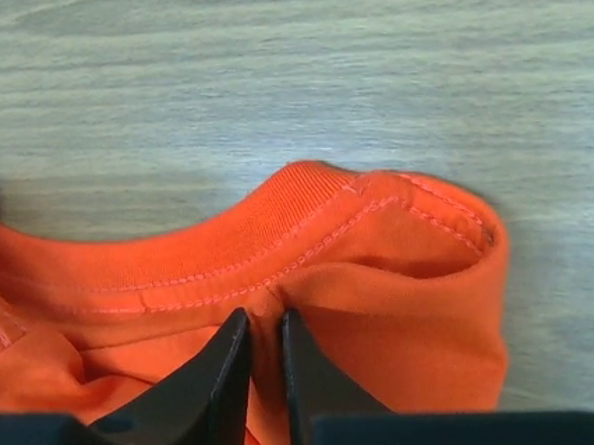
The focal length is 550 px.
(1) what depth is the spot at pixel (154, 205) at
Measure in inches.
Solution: Its depth is about 7.5 in.
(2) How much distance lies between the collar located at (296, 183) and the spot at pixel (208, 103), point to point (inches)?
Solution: About 1.7 in.
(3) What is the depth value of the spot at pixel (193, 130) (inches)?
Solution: About 7.2 in.
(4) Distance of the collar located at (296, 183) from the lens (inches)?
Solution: About 6.5 in from the camera.
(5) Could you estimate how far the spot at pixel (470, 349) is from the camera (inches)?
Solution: Approximately 5.7 in.
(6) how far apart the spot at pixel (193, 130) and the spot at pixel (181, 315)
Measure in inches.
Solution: 2.4 in or so.
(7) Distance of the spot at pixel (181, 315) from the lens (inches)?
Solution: The camera is 7.0 in from the spot at pixel (181, 315).
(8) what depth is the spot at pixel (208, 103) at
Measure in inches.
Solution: Close to 7.1 in.
